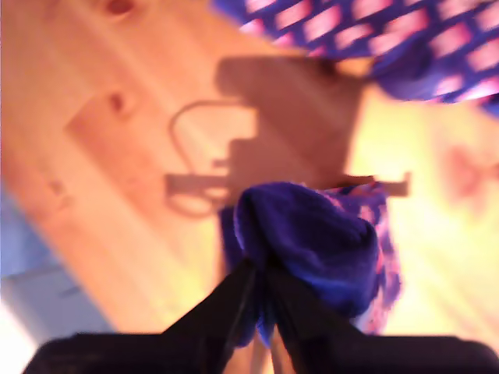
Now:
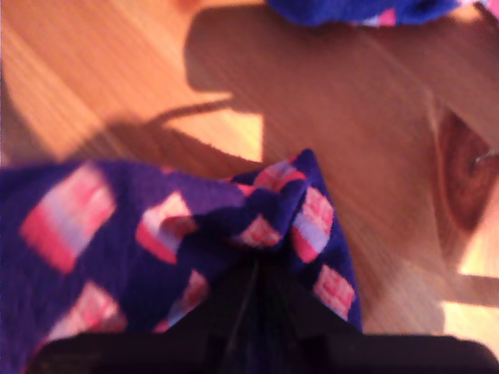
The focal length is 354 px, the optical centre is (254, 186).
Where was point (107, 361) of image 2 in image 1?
on the gripper
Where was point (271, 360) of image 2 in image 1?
on the gripper
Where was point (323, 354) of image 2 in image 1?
on the gripper
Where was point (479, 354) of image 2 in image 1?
on the gripper
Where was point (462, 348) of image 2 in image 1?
on the gripper
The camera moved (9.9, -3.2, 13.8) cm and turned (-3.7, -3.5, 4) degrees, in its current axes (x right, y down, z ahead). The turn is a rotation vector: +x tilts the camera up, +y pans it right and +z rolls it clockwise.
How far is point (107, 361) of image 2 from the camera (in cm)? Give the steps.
Match in image 1: it moves with the camera, so can't triangulate
Depth ≈ 5.3 cm
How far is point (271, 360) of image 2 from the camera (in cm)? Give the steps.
Match in image 1: it moves with the camera, so can't triangulate
Depth ≈ 10.7 cm
